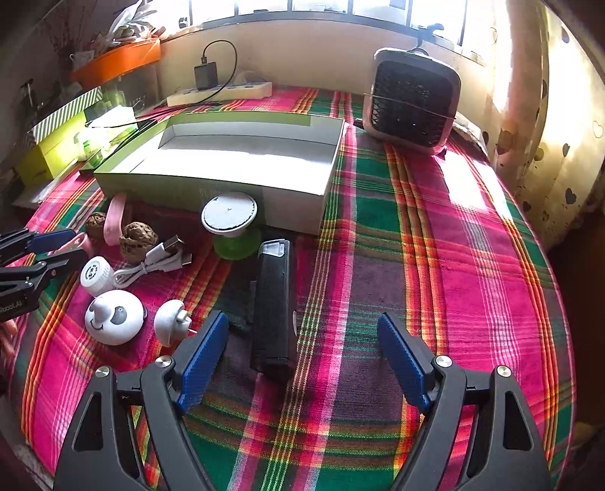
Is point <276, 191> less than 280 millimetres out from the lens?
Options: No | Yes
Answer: Yes
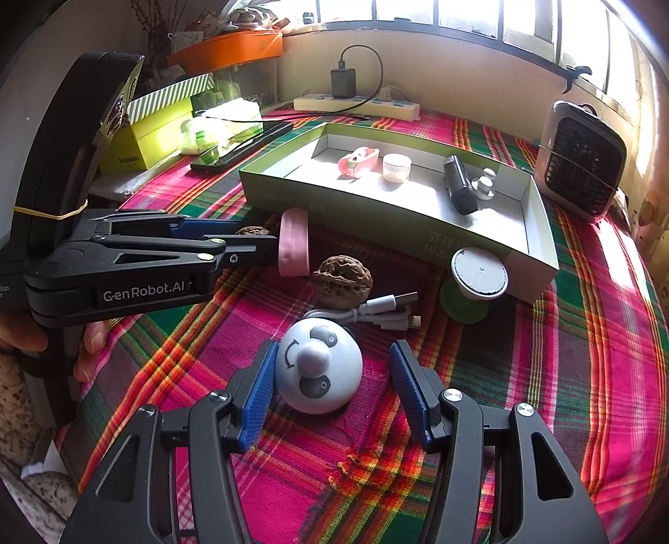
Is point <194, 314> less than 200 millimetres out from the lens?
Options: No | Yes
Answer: Yes
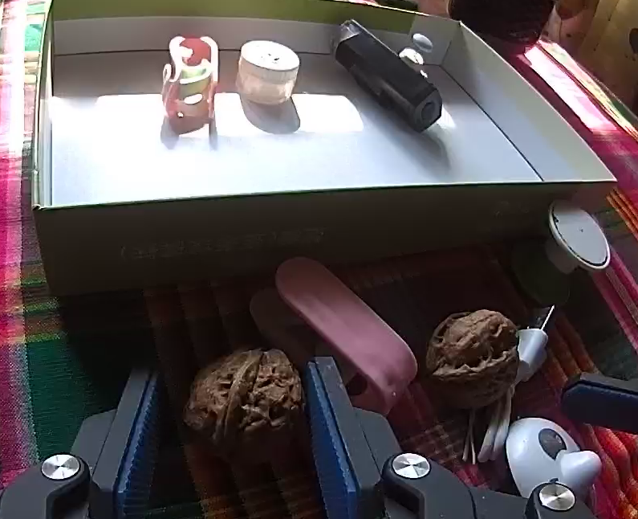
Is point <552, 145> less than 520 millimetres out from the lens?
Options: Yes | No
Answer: Yes
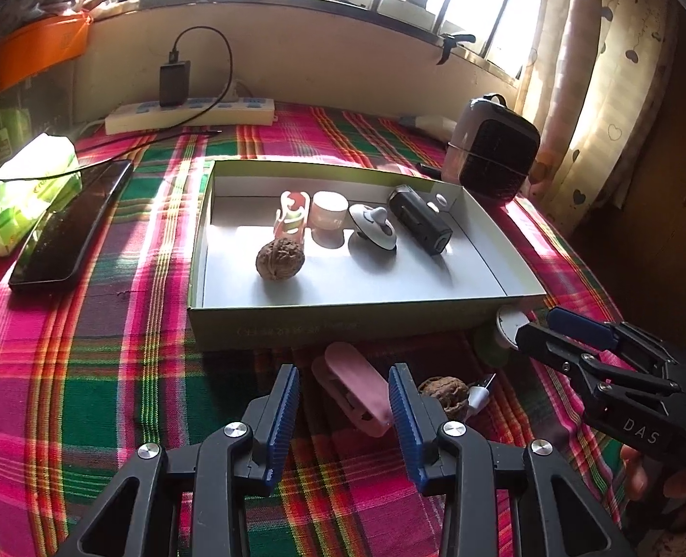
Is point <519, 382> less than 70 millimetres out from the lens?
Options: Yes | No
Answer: No
